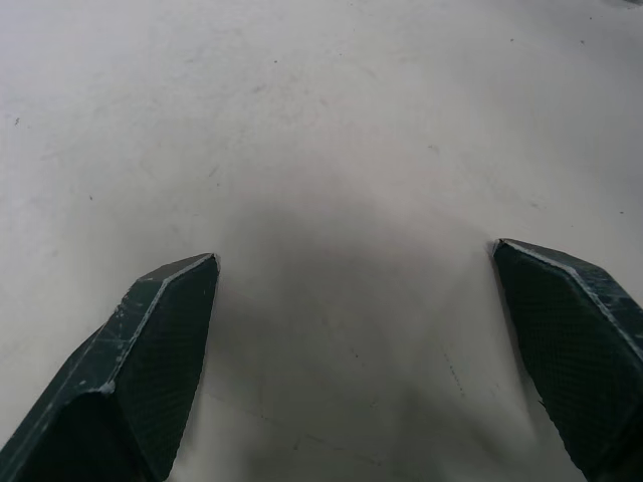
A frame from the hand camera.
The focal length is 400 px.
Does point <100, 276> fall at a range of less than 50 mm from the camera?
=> No
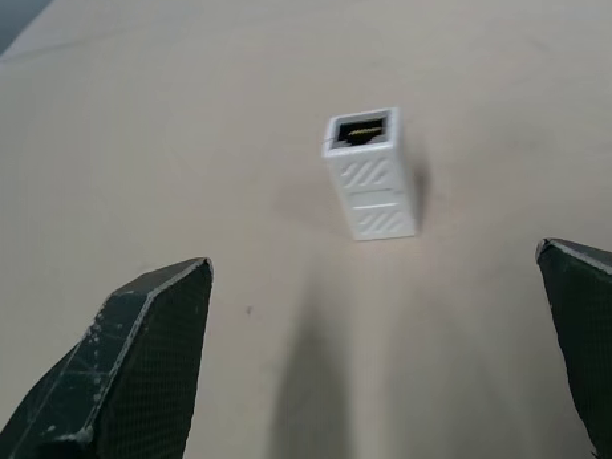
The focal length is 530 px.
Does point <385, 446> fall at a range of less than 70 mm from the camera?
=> No
